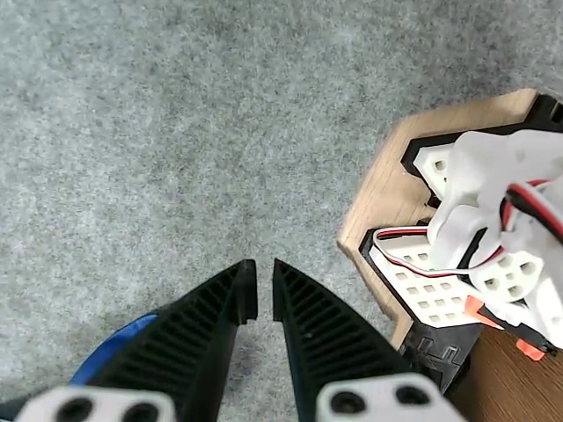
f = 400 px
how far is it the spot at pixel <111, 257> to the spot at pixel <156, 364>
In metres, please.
0.16m
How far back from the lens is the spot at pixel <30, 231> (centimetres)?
23cm
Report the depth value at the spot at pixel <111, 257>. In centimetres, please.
23cm
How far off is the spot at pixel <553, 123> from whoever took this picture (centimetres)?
20cm
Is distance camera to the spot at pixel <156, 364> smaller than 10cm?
Yes
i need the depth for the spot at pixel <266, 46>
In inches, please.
8in
